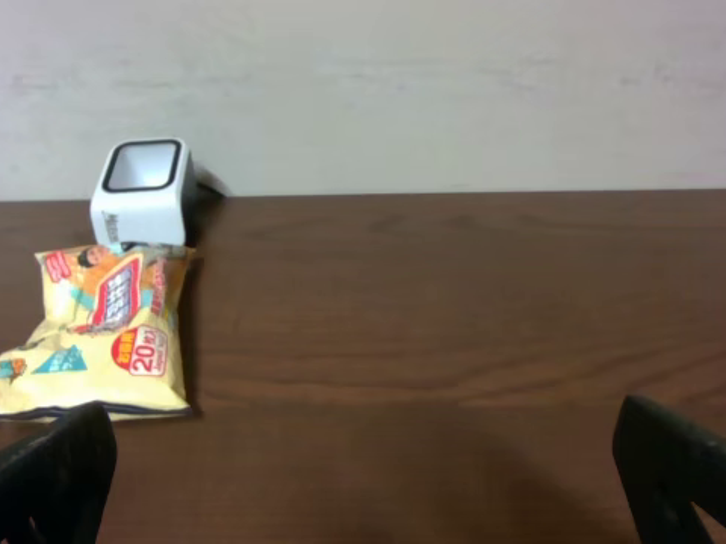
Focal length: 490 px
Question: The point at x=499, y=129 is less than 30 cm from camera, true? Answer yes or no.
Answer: no

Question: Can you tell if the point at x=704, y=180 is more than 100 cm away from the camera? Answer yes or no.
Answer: no

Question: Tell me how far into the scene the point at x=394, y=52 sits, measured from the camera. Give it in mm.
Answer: 534

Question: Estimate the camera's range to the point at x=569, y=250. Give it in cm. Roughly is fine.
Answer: 48

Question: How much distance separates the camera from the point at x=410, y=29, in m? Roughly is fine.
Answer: 0.52

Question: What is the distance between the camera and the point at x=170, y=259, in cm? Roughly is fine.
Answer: 41

